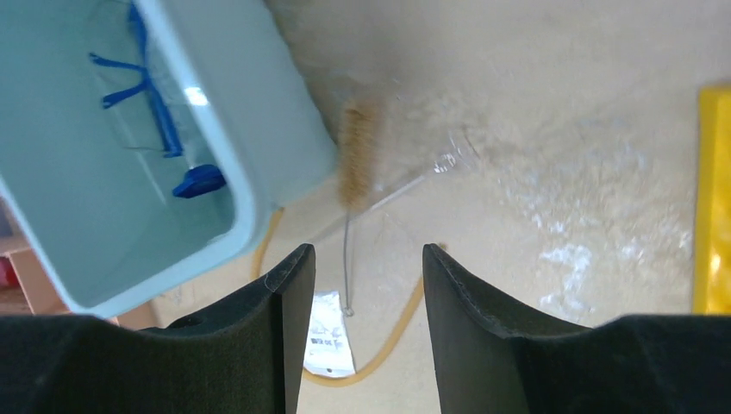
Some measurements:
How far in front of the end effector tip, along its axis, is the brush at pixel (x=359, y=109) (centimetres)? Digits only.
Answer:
16
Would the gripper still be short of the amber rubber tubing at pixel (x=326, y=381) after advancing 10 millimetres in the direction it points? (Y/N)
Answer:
Y
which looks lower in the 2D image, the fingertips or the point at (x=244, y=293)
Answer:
the point at (x=244, y=293)
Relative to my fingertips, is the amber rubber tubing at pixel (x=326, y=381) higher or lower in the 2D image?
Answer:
lower
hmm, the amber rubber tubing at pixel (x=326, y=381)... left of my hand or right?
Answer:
left
